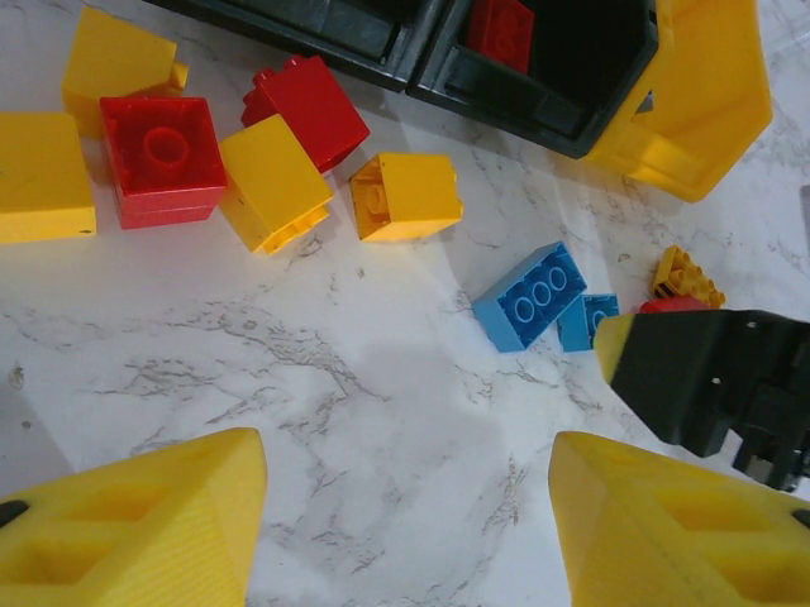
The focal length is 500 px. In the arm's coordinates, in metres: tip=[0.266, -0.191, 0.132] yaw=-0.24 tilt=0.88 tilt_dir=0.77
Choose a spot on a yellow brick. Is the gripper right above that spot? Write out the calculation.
Yellow brick: pixel (46, 199)
Going straight down, the gripper lands at: (244, 425)
Gap right in the picture ≈ -0.072 m
Gap up in the picture ≈ 0.069 m
Picture right, in the arm's axes = (cos(yaw), sin(yaw)) = (cos(-0.24), sin(-0.24)) = (0.971, -0.238)
Picture up, in the arm's axes = (-sin(yaw), cos(yaw)) = (0.238, 0.971)
Move = gap right · picture right + gap up · picture up = -0.072 · (0.971, -0.238) + 0.069 · (0.238, 0.971) = (-0.053, 0.084) m
Goal = tip + move = (0.266, -0.191) + (-0.053, 0.084) = (0.213, -0.107) m
Length of the move = √((-0.053)² + 0.084²) = 0.099 m
Lined up (within 0.02 m)? 0.099 ≥ 0.02, so no
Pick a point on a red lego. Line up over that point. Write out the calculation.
Red lego: pixel (305, 94)
Going straight down, the gripper lands at: (244, 425)
Gap right in the picture ≈ 0.006 m
Gap up in the picture ≈ 0.130 m
Picture right, in the arm's axes = (cos(yaw), sin(yaw)) = (cos(-0.24), sin(-0.24)) = (0.971, -0.238)
Picture up, in the arm's axes = (-sin(yaw), cos(yaw)) = (0.238, 0.971)
Move = gap right · picture right + gap up · picture up = 0.006 · (0.971, -0.238) + 0.130 · (0.238, 0.971) = (0.037, 0.125) m
Goal = tip + move = (0.266, -0.191) + (0.037, 0.125) = (0.303, -0.066) m
Length of the move = √(0.037² + 0.125²) = 0.130 m
Lined up before moving (within 0.02 m)? 0.130 ≥ 0.02, so no
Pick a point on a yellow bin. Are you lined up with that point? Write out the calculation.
Yellow bin: pixel (704, 76)
Going straight down, the gripper lands at: (244, 425)
Gap right in the picture ≈ 0.286 m
Gap up in the picture ≈ 0.234 m
Picture right, in the arm's axes = (cos(yaw), sin(yaw)) = (cos(-0.24), sin(-0.24)) = (0.971, -0.238)
Picture up, in the arm's axes = (-sin(yaw), cos(yaw)) = (0.238, 0.971)
Move = gap right · picture right + gap up · picture up = 0.286 · (0.971, -0.238) + 0.234 · (0.238, 0.971) = (0.333, 0.159) m
Goal = tip + move = (0.266, -0.191) + (0.333, 0.159) = (0.599, -0.032) m
Length of the move = √(0.333² + 0.159²) = 0.369 m
Lined up (within 0.02 m)? 0.369 ≥ 0.02, so no
